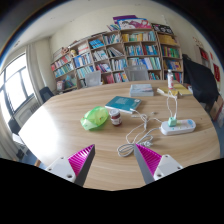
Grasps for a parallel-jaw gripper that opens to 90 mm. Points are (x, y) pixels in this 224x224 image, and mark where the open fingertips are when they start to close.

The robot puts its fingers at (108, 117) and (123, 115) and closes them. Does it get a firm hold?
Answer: Yes

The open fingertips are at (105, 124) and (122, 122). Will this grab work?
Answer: No

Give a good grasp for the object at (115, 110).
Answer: [[109, 117], [122, 114]]

